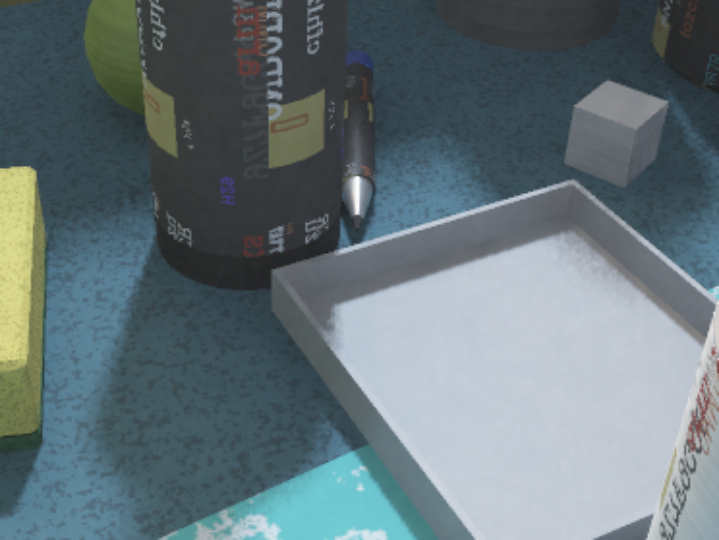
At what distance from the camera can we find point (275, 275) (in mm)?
389

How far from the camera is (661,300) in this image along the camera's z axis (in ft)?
1.342

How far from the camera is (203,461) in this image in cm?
34.7

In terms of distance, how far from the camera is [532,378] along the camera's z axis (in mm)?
377

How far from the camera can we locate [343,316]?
396 mm

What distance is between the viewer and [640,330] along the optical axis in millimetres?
397

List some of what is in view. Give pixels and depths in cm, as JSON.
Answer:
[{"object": "marker", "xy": [358, 138], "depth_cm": 46.3}]

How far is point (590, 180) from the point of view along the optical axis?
0.471m
